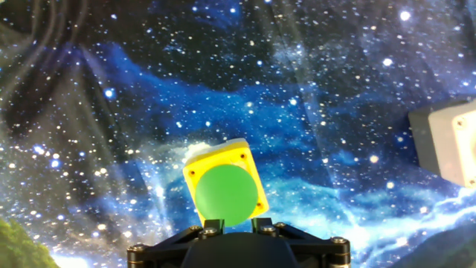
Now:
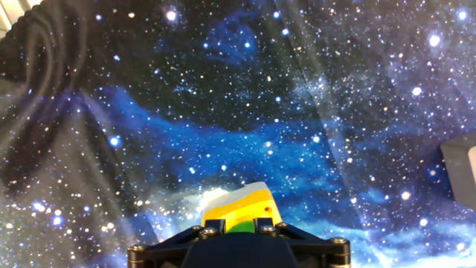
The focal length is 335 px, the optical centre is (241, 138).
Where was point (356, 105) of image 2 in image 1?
[331, 72]
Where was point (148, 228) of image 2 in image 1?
[137, 175]
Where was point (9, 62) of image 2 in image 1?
[17, 13]
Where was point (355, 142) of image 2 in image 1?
[328, 107]
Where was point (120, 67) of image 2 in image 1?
[116, 25]
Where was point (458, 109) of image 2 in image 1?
[425, 81]
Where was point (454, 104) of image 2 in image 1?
[421, 76]
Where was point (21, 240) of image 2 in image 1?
[22, 179]
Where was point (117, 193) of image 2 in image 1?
[110, 140]
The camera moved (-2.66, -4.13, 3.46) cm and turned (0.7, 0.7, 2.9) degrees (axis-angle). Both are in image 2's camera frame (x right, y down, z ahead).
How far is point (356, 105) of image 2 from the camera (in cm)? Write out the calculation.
Match in image 1: (331, 72)
Lens distortion: small
Without the rotation = (331, 72) rotated by (-0.7, -0.7, -2.9) degrees = (323, 72)
Disparity in x = 323 - 356 = -33 px
Pixels from centre = 323 - 241 = 82 px
Depth = (focal length * move right - pixels from centre * move ahead) / disparity = (335 * (-2.66) - 82 * 3.46) / (-33) = (-891.1 - 283.72) / (-33) = -1174.82 / (-33) = 35.6 cm
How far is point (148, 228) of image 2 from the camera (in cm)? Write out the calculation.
Match in image 1: (137, 175)
Lens distortion: small
Without the rotation = (137, 175) rotated by (-0.7, -0.7, -2.9) degrees = (134, 185)
Disparity in y = 185 - 228 = -43 px
Pixels from centre = 185 - 138 = 47 px
Depth = (focal length * move down - pixels from centre * move ahead) / disparity = (335 * (-4.13) - 47 * 3.46) / (-43) = (-1383.55 - 162.62) / (-43) = -1546.17 / (-43) = 36.0 cm
